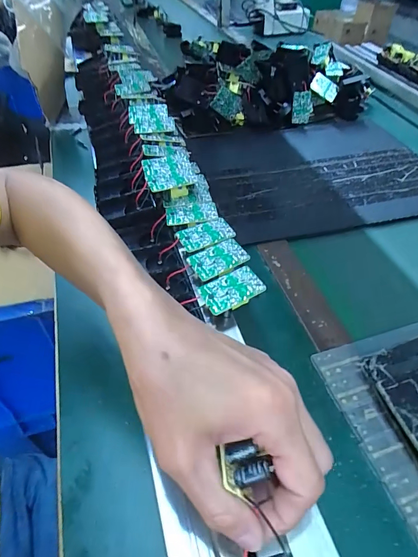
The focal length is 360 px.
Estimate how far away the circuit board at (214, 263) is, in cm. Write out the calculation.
Edges: (193, 271), (244, 249)
Physical span ~ 6.2 cm
Span in the image = sqrt((244 - 193)**2 + (271 - 249)**2) = 56 px
Distance from the camera = focal length * physical span / span in the image = 360 * 6.2 / 56 = 39.9 cm
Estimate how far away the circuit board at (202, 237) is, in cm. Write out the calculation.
Edges: (180, 244), (229, 225)
Physical span ~ 6.3 cm
Span in the image = sqrt((229 - 180)**2 + (244 - 225)**2) = 53 px
Distance from the camera = focal length * physical span / span in the image = 360 * 6.3 / 53 = 42.8 cm
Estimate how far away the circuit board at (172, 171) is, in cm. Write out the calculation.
Edges: (144, 177), (192, 167)
Physical span ~ 6.4 cm
Span in the image = sqrt((192 - 144)**2 + (177 - 167)**2) = 49 px
Distance from the camera = focal length * physical span / span in the image = 360 * 6.4 / 49 = 47.0 cm
